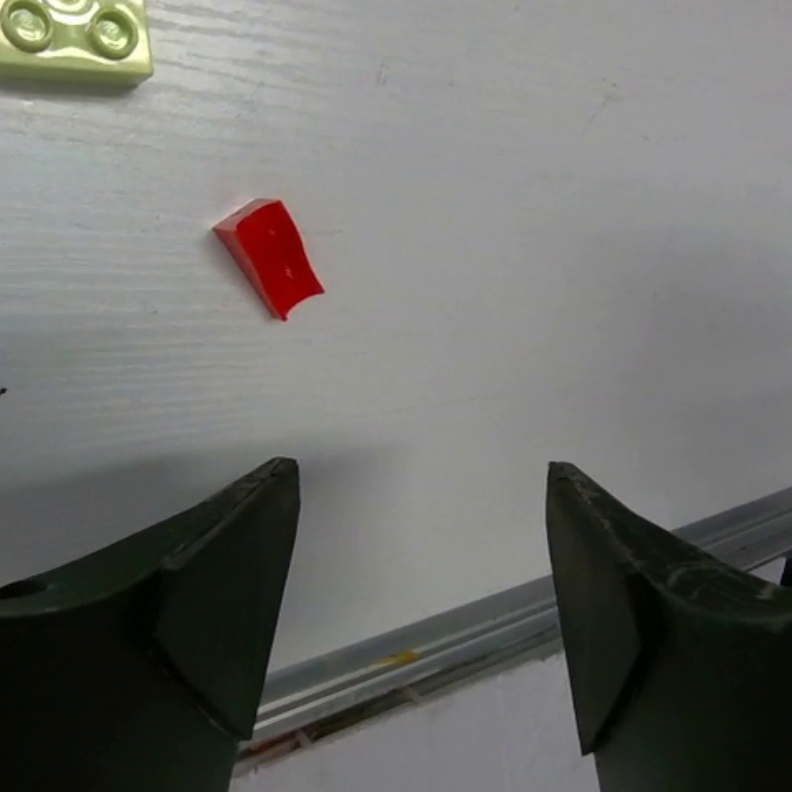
<question>Determine if the end effector, advanced 0.075 m along its pointing direction, would still be short of the yellow-green lego. Return a boolean.</question>
<answer>False</answer>
<question>side-to-side offset of the yellow-green lego from fingertips
Measure in meters. Just the number. Count left as positive.</question>
<answer>+0.078</answer>
